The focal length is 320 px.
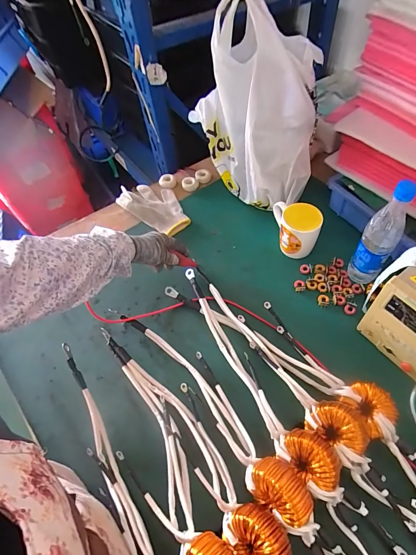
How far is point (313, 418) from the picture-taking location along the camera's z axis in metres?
0.458

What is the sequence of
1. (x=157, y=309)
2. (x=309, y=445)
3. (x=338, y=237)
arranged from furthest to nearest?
(x=338, y=237)
(x=157, y=309)
(x=309, y=445)

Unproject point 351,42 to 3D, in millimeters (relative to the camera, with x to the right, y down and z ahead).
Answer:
(423, -664, 978)

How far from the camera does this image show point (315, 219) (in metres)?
0.662

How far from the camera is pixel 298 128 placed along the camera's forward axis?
2.190 ft

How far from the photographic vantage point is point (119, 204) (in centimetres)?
84.5

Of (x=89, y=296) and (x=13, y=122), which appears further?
(x=13, y=122)

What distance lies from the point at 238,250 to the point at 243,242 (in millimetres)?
25

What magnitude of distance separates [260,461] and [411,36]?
0.790 metres

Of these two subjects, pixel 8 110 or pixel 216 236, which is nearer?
pixel 216 236

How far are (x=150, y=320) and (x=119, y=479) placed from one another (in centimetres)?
29.0

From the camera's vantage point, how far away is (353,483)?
0.407 meters

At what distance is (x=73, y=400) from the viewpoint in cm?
57.3

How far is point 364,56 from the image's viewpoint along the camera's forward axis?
70.5 centimetres

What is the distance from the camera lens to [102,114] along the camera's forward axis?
4.217 feet

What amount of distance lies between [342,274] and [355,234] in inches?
4.72

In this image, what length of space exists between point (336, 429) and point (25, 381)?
0.553 m

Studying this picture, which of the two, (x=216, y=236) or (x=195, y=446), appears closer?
(x=195, y=446)

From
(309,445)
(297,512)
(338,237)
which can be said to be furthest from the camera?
(338,237)

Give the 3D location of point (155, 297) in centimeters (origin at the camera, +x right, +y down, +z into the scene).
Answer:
(-10.9, 5.1, 69.7)

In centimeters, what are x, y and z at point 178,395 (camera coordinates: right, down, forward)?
(-5.0, 21.5, 55.2)

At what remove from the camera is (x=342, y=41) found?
39.60 inches

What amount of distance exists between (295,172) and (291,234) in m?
0.150
